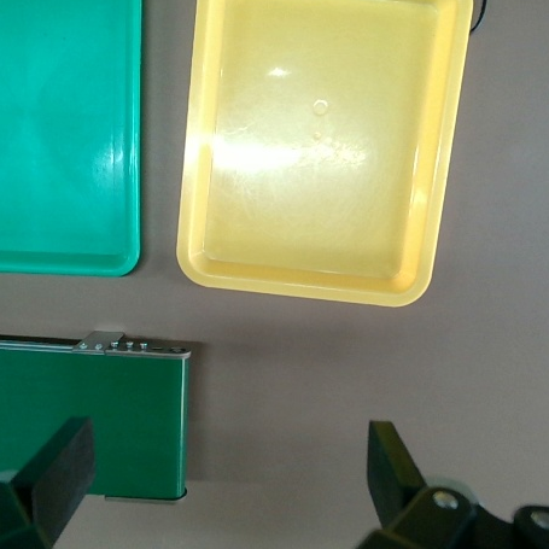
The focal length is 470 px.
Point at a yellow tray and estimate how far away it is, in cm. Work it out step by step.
Location: (326, 77)
Endpoints: (189, 118), (451, 140)
Size in pixels = √((451 - 189)² + (140 - 118)²) = 263 px
Real size ≈ 26.1 cm
Distance = focal length × real size / size in pixels = 470 × 26.1 / 263 = 46.6 cm
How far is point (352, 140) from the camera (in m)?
0.49
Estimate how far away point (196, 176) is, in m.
0.47
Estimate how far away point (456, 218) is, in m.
0.50
